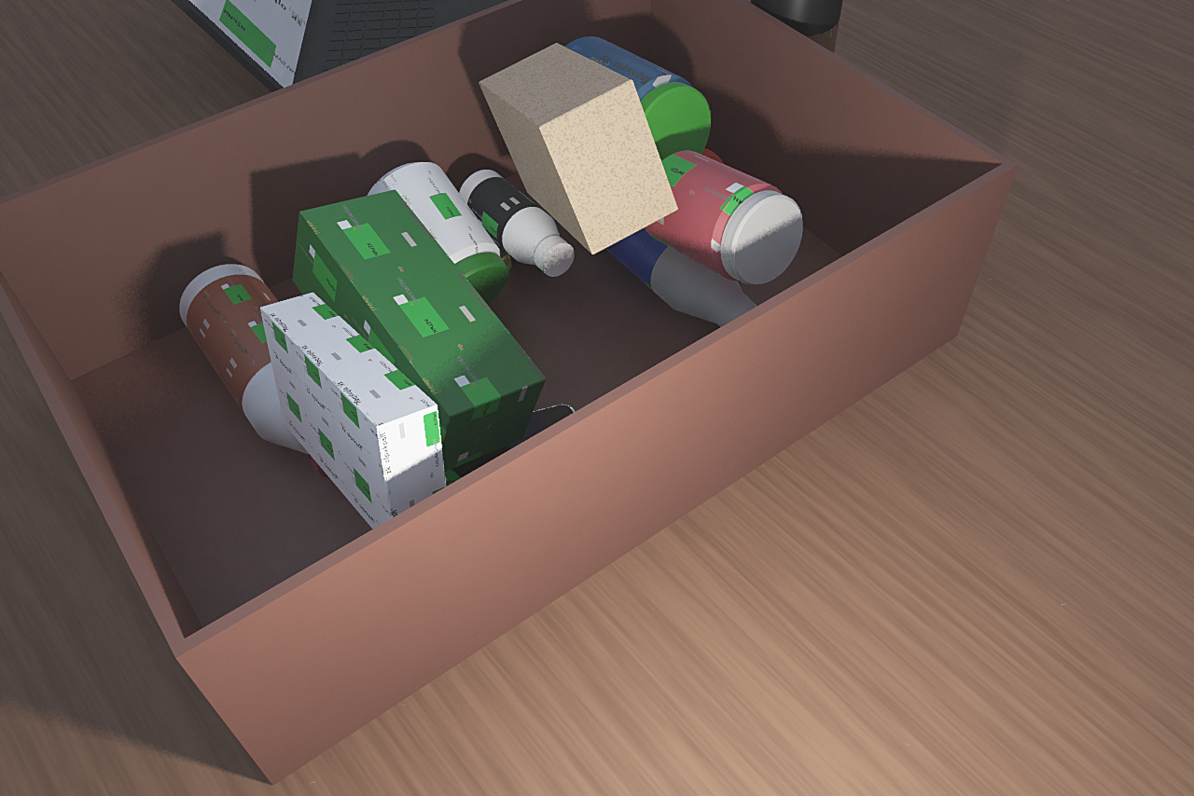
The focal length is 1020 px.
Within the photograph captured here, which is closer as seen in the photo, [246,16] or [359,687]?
[359,687]

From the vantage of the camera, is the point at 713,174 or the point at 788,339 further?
the point at 713,174

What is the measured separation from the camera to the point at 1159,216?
91.4 cm

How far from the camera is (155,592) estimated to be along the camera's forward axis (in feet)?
1.644

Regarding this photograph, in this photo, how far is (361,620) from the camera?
21.83 inches

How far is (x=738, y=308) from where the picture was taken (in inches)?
30.99

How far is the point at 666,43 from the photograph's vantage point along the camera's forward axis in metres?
0.950

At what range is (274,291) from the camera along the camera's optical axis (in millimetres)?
876

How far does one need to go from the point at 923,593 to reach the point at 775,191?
29.2cm

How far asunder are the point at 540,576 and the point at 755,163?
46.3 cm

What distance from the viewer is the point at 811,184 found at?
34.47 inches

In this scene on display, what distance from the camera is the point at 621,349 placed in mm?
823

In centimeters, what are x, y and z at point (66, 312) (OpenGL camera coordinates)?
(-40.2, 6.5, -77.7)

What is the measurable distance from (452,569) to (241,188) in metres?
0.395

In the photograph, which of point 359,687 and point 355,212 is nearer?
point 359,687

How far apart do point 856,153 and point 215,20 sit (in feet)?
2.019

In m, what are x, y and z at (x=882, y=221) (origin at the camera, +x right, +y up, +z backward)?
(0.230, 0.142, -0.824)
